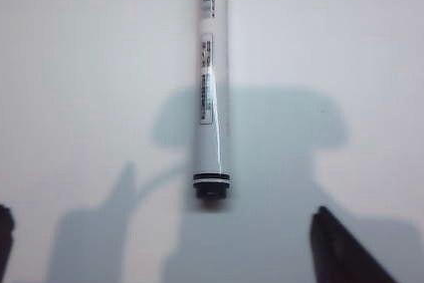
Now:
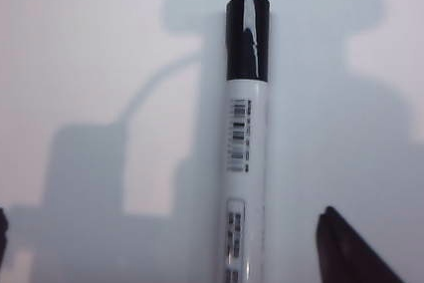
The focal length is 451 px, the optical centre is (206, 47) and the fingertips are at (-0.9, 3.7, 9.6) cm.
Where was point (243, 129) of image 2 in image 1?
out of view
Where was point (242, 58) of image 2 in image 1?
out of view
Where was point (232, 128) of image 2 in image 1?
out of view
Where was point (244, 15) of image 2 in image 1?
out of view
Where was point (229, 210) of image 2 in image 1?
[202, 42]
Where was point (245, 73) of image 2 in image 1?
out of view
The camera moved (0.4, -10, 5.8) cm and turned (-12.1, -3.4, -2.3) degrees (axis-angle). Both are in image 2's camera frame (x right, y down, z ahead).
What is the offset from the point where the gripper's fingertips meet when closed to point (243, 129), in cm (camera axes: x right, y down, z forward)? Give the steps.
Same point in image 1: out of view, so can't triangulate
Depth ~ 15.5 cm
Right of the camera = (x - centre x) * depth / focal length = (243 - 206) * 15.5 / 451 = 1.3 cm
Down from the camera = (y - centre y) * depth / focal length = (129 - 47) * 15.5 / 451 = 2.8 cm
From the fingertips = (right, down, depth) - fingertips = (1.3, 2.8, 15.5) - (-0.9, 3.7, 9.6) = (2.2, -0.9, 5.9) cm
If I closed now, would that point be between the fingertips? no
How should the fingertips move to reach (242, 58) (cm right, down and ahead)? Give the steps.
Same point in image 1: out of view, so can't triangulate
Depth ~ 16.1 cm
Right of the camera = (x - centre x) * depth / focal length = (242 - 206) * 16.1 / 451 = 1.3 cm
Down from the camera = (y - centre y) * depth / focal length = (58 - 47) * 16.1 / 451 = 0.4 cm
From the fingertips = (right, down, depth) - fingertips = (1.3, 0.4, 16.1) - (-0.9, 3.7, 9.6) = (2.2, -3.3, 6.5) cm
If I closed now, would that point be between the fingertips? no
